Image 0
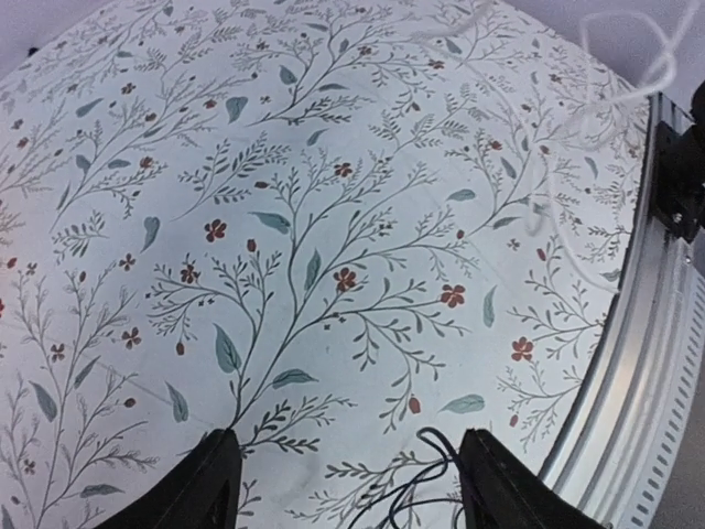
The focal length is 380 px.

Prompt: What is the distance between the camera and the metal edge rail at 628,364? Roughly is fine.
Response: around 24 cm

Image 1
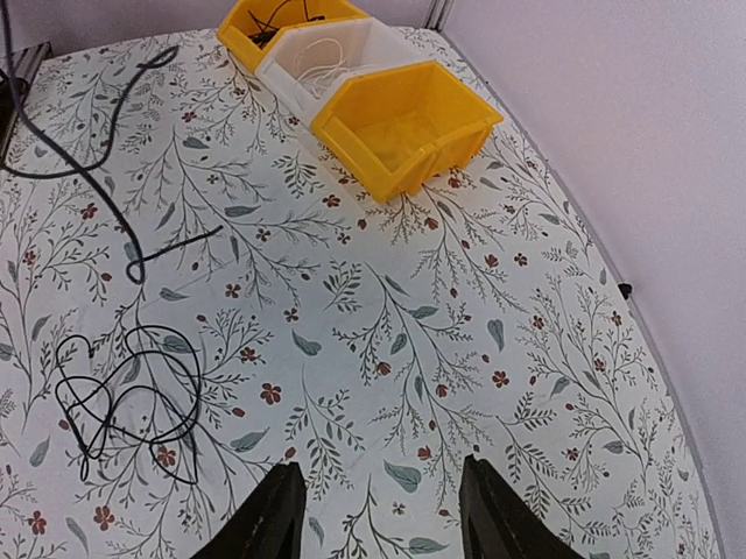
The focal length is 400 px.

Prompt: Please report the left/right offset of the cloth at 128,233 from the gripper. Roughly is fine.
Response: 23 cm left

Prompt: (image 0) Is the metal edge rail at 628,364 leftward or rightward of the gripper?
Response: right

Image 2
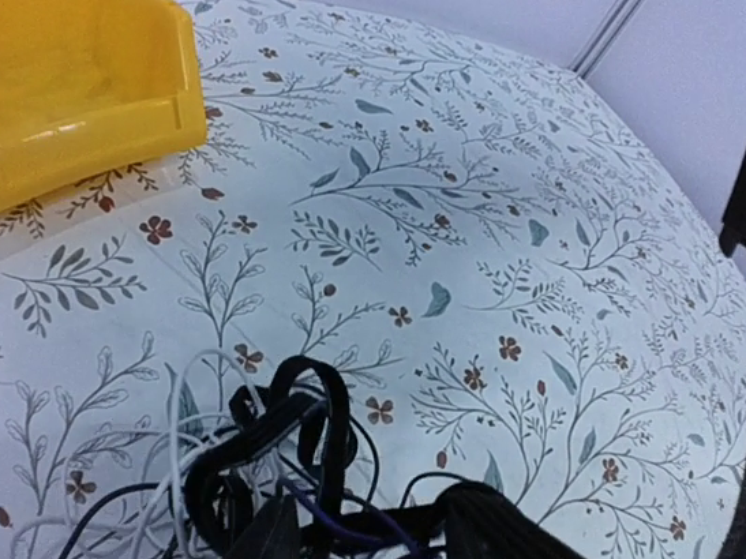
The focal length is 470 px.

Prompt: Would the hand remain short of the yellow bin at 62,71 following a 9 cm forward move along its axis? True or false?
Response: true

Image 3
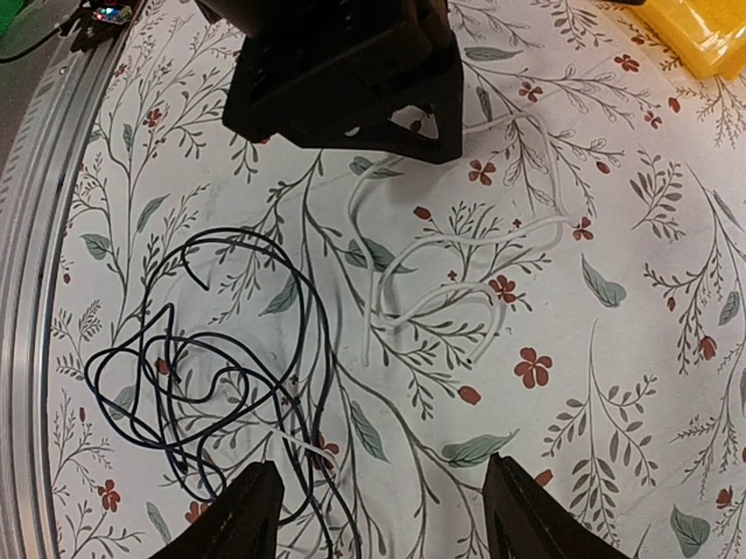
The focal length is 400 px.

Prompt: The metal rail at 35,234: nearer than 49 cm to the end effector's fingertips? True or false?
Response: true

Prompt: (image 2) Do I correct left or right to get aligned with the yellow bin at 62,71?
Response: left

